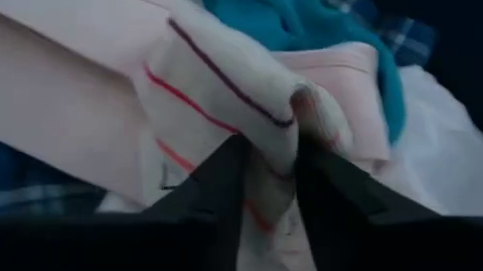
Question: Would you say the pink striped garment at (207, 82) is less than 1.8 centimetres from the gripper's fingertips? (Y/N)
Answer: N

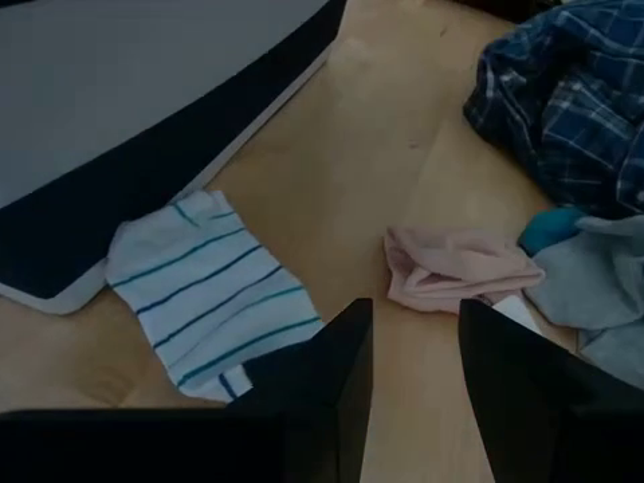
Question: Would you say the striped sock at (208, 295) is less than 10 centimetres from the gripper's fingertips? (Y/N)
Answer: N

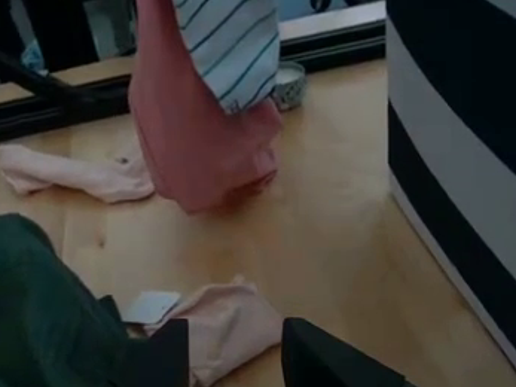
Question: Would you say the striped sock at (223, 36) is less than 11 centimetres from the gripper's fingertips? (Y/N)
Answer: N

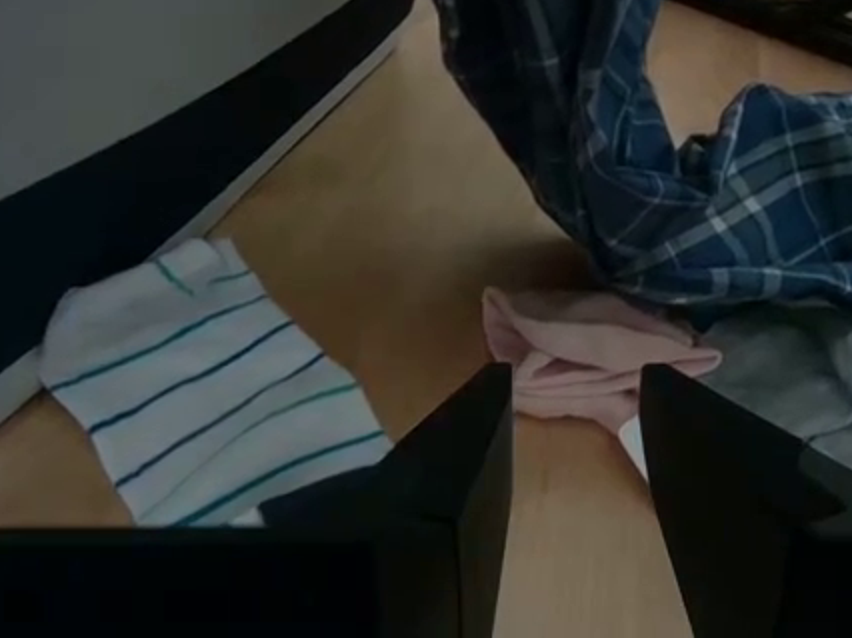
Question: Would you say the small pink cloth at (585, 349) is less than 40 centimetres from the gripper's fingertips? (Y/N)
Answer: Y

